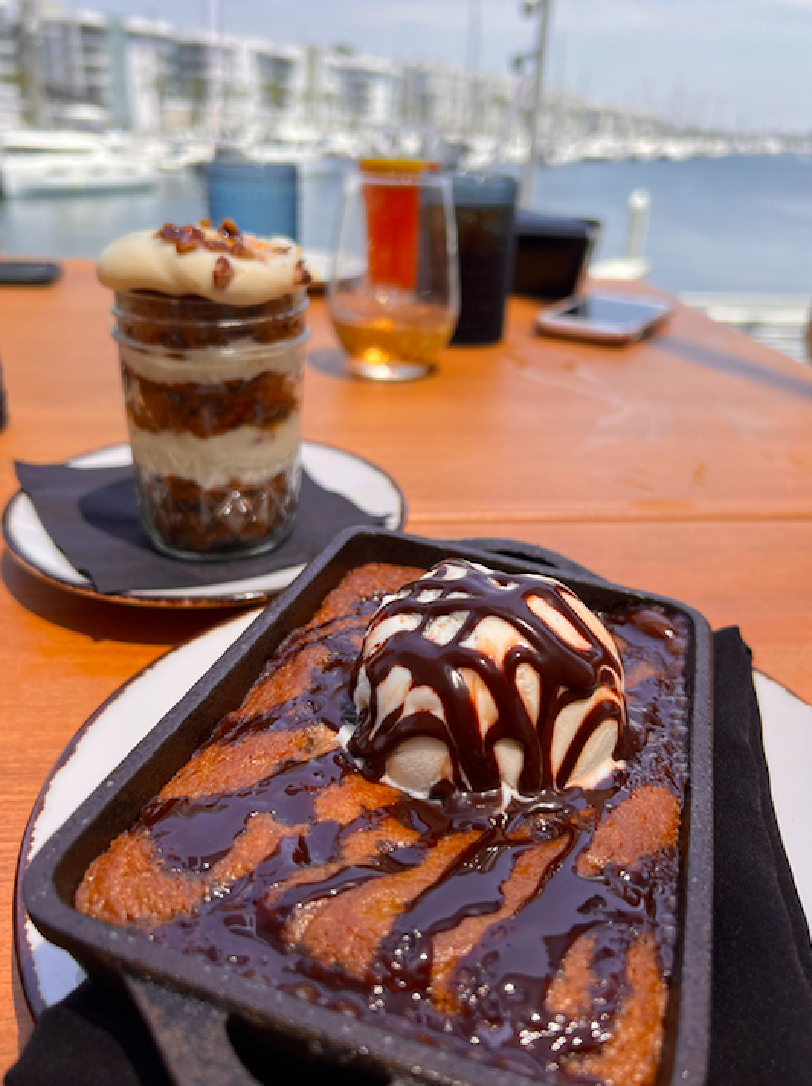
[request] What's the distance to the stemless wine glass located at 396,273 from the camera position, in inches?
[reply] 24.3
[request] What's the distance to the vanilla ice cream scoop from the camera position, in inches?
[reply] 9.7
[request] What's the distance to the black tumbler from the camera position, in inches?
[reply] 25.3
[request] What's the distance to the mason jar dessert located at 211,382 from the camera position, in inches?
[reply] 13.2
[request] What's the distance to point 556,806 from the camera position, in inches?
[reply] 9.7
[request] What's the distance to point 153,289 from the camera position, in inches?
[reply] 12.6
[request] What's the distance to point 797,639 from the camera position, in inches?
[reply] 13.8
